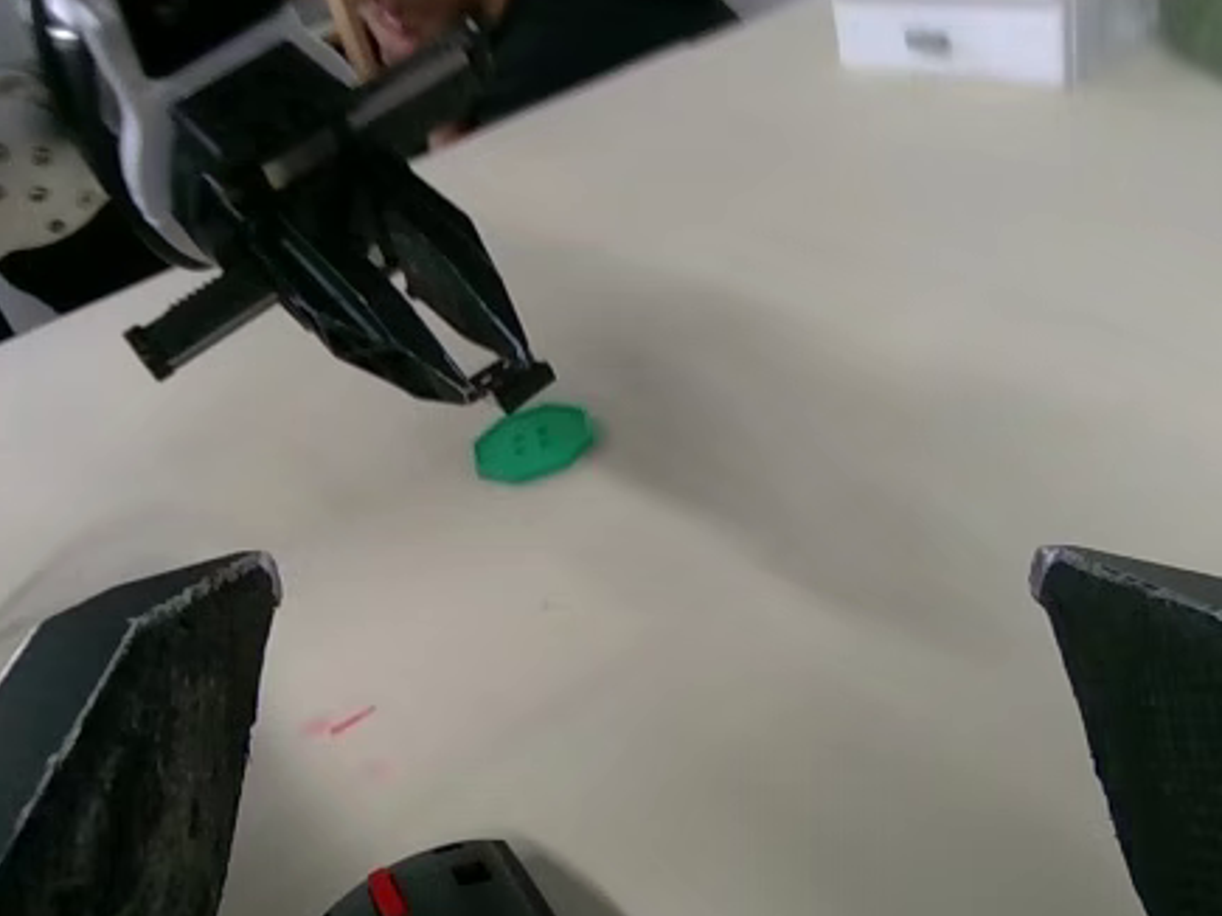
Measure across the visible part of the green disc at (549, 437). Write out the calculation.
Physical size ~ 4.7 cm
Edge pixels: (473, 463), (593, 423)
Size in pixels = sqrt((593 - 473)**2 + (463 - 423)**2) = 126 px
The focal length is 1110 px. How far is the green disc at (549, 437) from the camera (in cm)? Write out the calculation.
Distance = focal length * physical size / size in pixels = 1110 * 4.7 / 126 = 41.4 cm
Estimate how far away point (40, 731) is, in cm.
6.4
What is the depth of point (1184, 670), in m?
0.080
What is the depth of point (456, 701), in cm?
31.4
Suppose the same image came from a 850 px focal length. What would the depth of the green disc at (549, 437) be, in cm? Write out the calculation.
Distance = focal length * physical size / size in pixels = 850 * 4.7 / 126 = 31.7 cm
